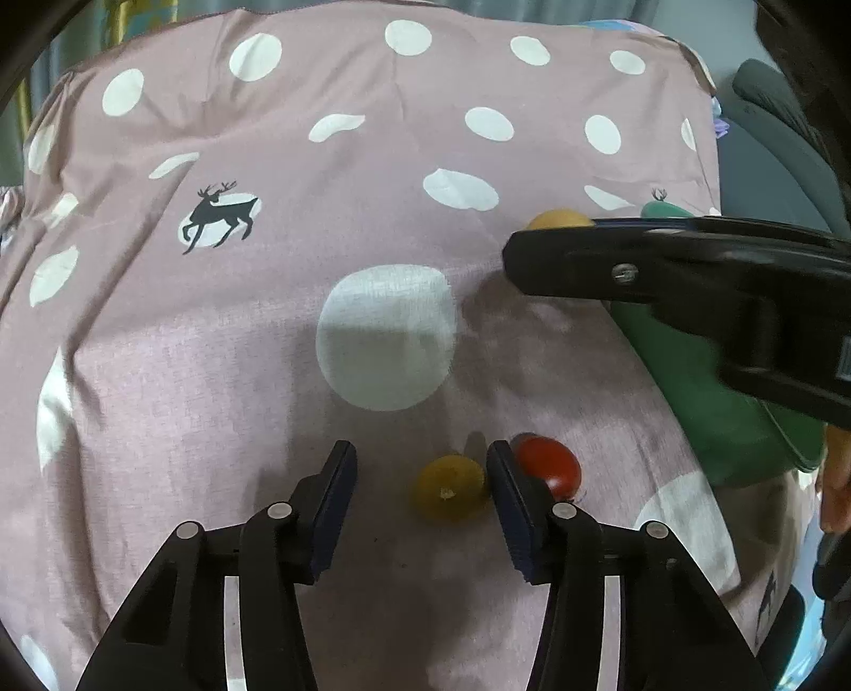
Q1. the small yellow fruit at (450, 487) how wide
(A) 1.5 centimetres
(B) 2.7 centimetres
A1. B

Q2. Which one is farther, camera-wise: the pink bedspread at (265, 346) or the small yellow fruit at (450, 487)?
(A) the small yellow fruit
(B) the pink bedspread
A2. B

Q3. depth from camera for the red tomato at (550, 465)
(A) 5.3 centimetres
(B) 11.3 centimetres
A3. B

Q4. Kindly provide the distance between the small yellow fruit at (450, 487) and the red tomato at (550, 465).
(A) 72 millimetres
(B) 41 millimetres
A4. B

